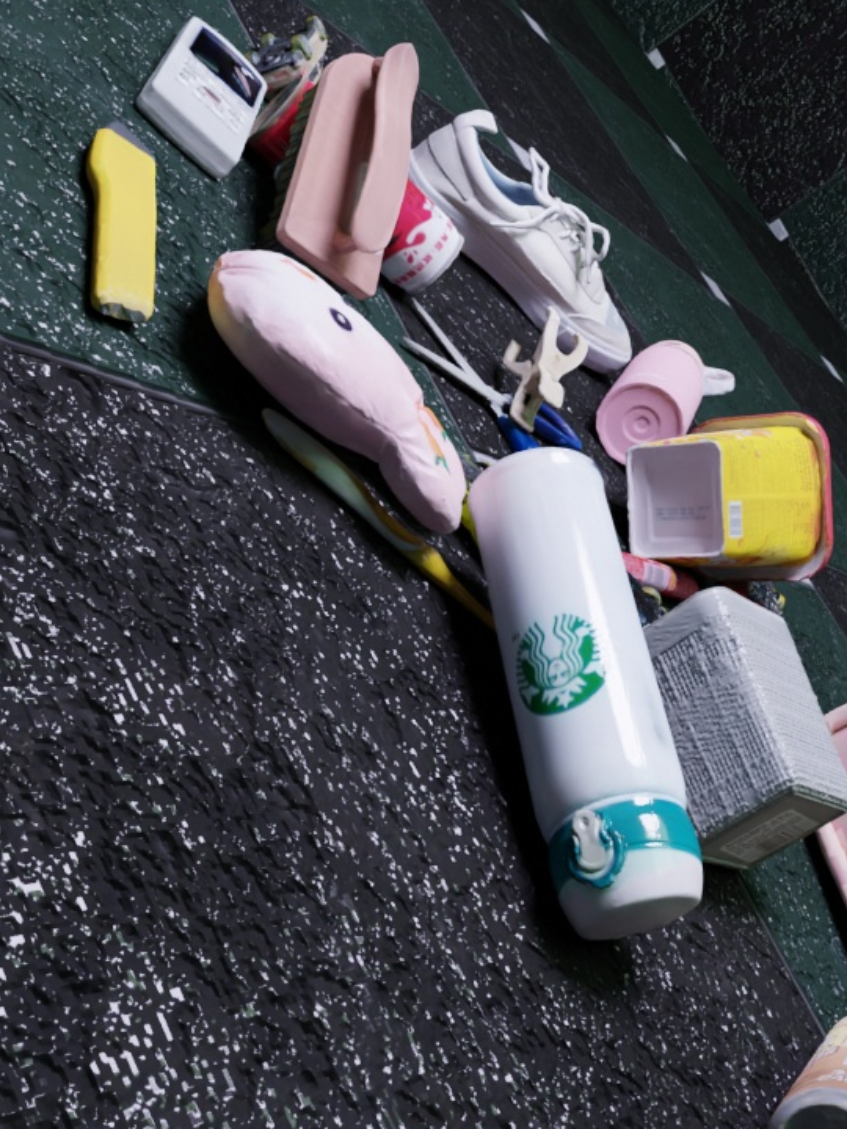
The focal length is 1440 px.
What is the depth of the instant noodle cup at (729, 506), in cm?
96.9
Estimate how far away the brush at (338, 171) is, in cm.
78.2
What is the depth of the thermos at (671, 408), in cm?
111.9
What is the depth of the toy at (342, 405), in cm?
67.0
